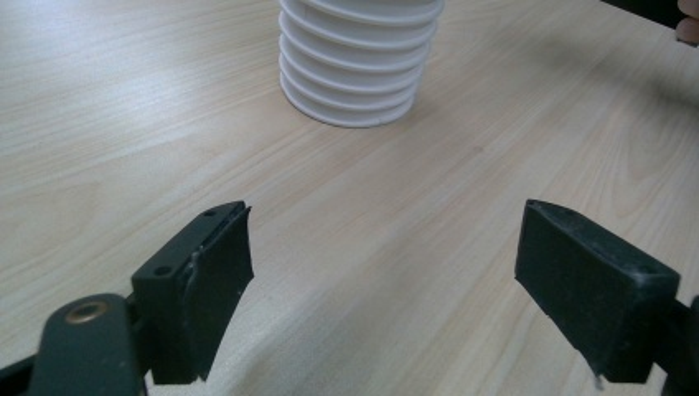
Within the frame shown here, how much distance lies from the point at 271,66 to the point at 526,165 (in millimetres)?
174

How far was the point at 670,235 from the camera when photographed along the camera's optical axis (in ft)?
0.642

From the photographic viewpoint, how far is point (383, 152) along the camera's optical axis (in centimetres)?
20.1

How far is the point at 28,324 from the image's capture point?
120 millimetres

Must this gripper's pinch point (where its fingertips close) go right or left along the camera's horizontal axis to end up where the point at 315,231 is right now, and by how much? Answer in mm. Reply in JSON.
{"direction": "left", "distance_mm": 25}

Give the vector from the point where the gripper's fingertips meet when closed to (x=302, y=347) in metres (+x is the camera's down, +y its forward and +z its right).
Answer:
(0.046, 0.015, -0.027)

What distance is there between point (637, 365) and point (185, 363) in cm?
8.4

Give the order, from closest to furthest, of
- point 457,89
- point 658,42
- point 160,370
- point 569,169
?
point 160,370
point 569,169
point 457,89
point 658,42

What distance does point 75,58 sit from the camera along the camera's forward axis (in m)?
0.211

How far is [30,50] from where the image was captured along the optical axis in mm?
210

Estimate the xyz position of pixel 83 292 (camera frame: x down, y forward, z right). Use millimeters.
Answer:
(34, 129, -97)

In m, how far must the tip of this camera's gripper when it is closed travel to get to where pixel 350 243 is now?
0.049

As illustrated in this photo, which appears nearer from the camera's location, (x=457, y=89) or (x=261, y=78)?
(x=261, y=78)

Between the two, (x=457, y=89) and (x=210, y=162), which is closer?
(x=210, y=162)

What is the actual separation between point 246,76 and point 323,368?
0.180 m

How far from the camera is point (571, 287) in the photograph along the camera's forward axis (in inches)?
3.01

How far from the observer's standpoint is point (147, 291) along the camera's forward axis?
0.202 ft

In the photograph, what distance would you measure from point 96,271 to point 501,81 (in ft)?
0.918

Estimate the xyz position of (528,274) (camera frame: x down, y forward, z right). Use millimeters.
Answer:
(20, 92, 46)

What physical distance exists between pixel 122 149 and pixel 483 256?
7.12 inches

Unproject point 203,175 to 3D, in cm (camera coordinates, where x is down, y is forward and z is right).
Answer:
(-1.1, 17.1, -7.0)

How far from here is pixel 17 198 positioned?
0.148m

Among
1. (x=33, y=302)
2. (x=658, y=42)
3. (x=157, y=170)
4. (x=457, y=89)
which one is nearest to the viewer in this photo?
(x=33, y=302)

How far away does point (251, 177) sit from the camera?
0.175 m

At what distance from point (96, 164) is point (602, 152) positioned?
0.294m

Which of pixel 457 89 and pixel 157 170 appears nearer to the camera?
pixel 157 170

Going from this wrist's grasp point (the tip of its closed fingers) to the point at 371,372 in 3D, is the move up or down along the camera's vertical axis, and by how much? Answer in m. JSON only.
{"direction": "down", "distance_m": 0.054}
